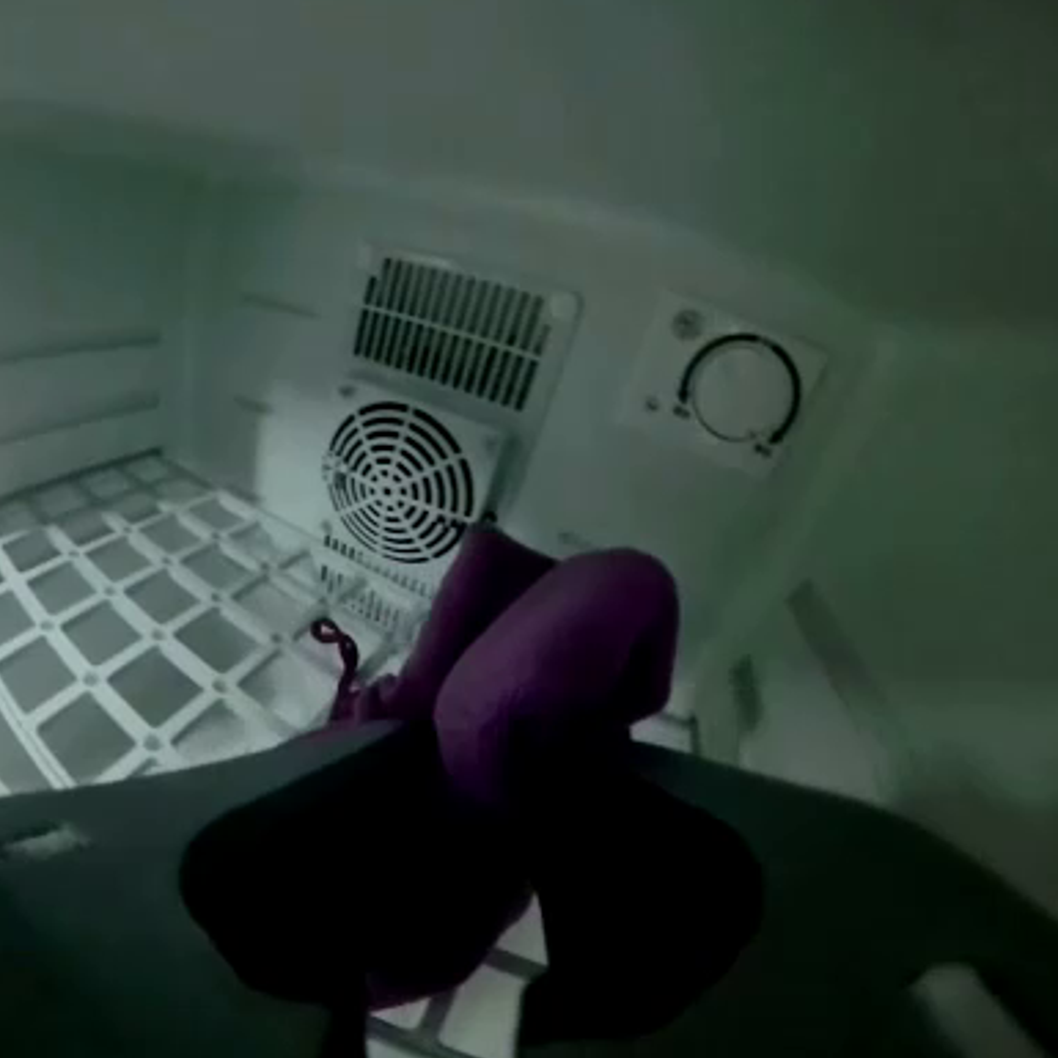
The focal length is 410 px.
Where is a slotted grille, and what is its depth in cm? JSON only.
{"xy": [465, 333], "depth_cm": 15.5}
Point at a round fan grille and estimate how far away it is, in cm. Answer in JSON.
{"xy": [399, 474], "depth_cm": 18.3}
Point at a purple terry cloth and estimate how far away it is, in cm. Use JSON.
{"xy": [559, 685], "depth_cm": 8.4}
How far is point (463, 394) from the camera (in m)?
0.164
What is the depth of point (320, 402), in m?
0.190
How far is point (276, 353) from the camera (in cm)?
19.1
